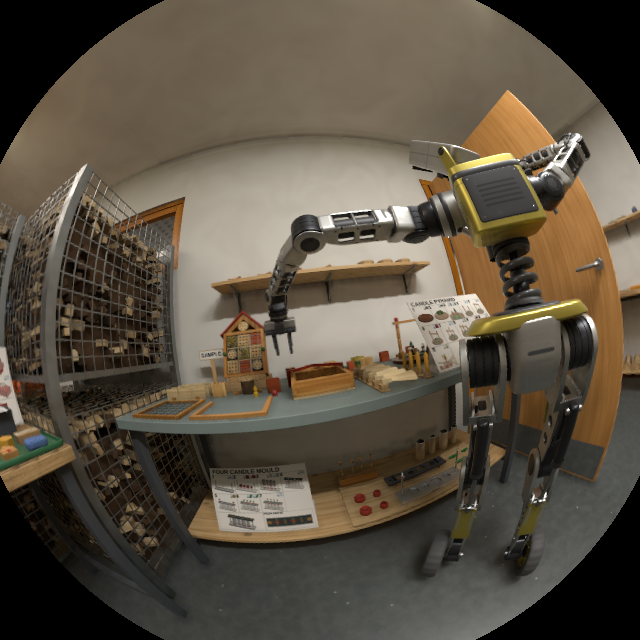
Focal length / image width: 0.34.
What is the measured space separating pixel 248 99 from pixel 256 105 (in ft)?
0.274

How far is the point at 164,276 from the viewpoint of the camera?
42.69 inches

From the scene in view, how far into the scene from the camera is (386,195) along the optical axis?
1.333m

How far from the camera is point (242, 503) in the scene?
607 millimetres

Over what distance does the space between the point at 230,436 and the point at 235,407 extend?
2.103ft

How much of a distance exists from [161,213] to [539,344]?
1997 millimetres

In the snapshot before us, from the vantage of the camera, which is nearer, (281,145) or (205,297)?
(205,297)

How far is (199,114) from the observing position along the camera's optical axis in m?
0.838

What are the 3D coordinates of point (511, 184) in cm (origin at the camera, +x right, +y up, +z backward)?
(36.1, 25.5, -22.8)

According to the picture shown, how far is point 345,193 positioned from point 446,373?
4.176ft

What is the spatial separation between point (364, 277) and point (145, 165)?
2092mm

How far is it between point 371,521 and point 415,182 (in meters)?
2.174

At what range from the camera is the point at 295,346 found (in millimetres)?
1145

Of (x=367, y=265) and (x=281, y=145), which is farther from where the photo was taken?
(x=281, y=145)

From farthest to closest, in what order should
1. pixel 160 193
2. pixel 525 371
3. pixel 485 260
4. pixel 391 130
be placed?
pixel 391 130
pixel 160 193
pixel 485 260
pixel 525 371

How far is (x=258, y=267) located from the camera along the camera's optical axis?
1165 mm

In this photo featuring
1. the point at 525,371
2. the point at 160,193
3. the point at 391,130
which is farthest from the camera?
the point at 391,130

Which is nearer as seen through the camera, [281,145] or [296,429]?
[296,429]

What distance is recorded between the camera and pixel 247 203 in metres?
1.198

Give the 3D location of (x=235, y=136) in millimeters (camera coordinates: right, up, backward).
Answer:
(-672, 1460, -1169)

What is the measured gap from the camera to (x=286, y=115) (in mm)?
1072

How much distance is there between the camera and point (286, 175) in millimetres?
1254

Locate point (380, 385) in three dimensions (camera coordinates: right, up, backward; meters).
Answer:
(0.173, -0.188, -0.578)
